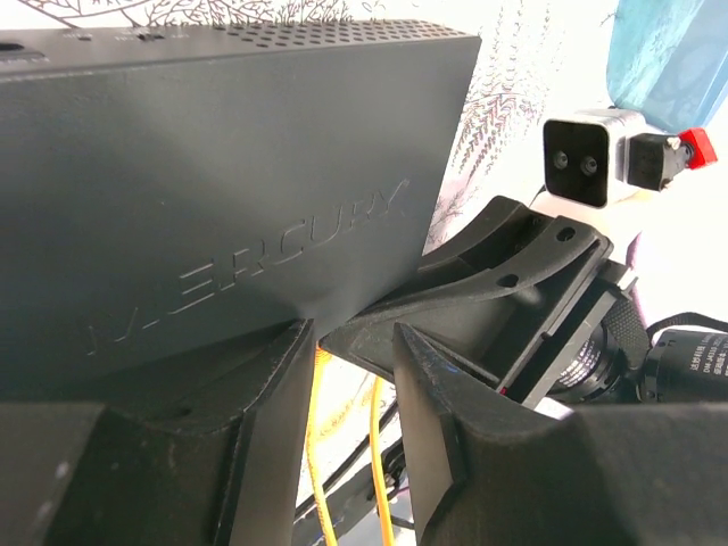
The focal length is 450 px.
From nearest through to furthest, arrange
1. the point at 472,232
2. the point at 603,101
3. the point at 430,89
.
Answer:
1. the point at 430,89
2. the point at 472,232
3. the point at 603,101

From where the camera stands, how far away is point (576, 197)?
234mm

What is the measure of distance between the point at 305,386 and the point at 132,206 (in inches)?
2.62

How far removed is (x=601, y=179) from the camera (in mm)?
215

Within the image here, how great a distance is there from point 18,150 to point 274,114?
0.155 ft

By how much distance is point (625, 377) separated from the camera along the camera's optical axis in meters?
0.233

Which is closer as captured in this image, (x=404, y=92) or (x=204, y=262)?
(x=204, y=262)

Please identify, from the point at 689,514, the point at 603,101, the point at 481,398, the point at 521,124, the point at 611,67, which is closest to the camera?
the point at 689,514

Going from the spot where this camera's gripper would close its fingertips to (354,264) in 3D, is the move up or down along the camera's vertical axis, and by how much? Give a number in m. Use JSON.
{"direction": "up", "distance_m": 0.022}

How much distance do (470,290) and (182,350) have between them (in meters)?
0.117

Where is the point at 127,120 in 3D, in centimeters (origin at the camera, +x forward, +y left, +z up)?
(7.4, 3.8, 2.6)

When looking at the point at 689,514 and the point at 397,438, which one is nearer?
the point at 689,514

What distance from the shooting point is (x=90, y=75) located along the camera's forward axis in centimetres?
6.6

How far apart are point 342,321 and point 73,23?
0.122 m

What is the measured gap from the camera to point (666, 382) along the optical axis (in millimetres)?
214

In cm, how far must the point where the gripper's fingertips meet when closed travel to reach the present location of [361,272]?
2.5

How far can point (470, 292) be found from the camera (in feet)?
0.599

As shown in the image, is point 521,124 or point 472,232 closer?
point 472,232

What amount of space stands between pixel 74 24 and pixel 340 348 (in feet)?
0.423

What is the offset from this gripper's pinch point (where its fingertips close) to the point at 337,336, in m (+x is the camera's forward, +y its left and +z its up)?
(0.025, 0.006, -0.005)

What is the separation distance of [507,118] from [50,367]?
25.0cm

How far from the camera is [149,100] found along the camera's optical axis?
0.074m

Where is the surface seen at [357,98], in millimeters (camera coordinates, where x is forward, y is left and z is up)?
(112, -1, 45)

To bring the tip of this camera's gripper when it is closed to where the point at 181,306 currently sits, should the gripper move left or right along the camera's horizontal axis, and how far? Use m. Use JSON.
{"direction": "left", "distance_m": 0.039}

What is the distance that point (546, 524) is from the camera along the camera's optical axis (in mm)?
37

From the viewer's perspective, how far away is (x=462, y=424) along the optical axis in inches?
2.56

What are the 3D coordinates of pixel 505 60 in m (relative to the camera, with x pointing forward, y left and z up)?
(0.219, -0.074, 0.107)
